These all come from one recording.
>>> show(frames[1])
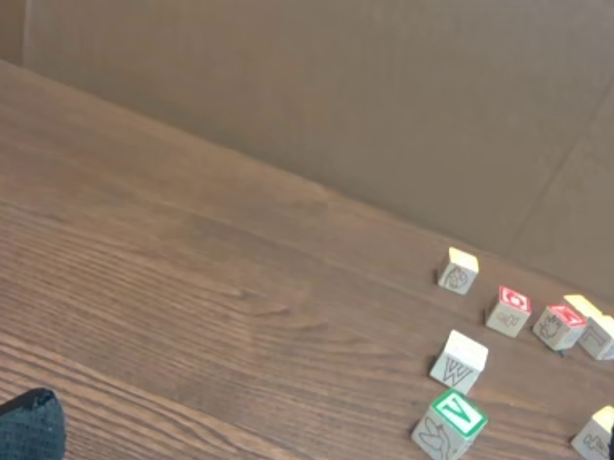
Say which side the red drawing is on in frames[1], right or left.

right

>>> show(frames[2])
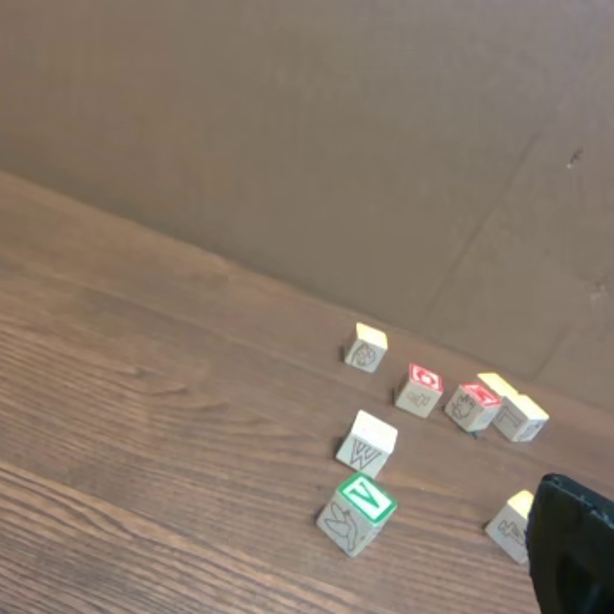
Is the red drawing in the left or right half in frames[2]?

right

